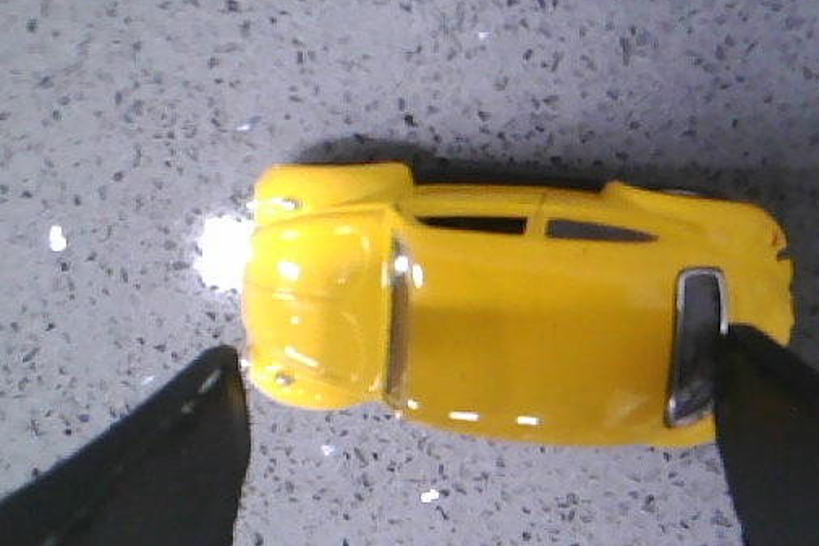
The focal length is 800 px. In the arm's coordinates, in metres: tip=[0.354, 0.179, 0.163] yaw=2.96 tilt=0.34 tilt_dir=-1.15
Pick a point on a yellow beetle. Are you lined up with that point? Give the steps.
Yellow beetle: at (541, 315)
Spot straight below the gripper: (509, 369)
Offset right in the image ~ 0.005 m
Offset up in the image ~ 0.009 m
Image right, in the arm's axes = (cos(yaw), sin(yaw)) = (cos(2.96), sin(2.96)) = (-0.984, 0.181)
Image up, in the arm's axes = (-sin(yaw), cos(yaw)) = (-0.181, -0.984)
Move = offset right * image right + offset up * image up = 0.005 * (-0.984, 0.181) + 0.009 * (-0.181, -0.984) = (-0.007, -0.008) m
New position = tip + move = (0.354, 0.179) + (-0.007, -0.008) = (0.347, 0.171) m
Length of the move = sqrt((-0.007)**2 + (-0.008)**2) = 0.011 m
Lined up (within 0.02 m)? 0.011 < 0.02, so yes
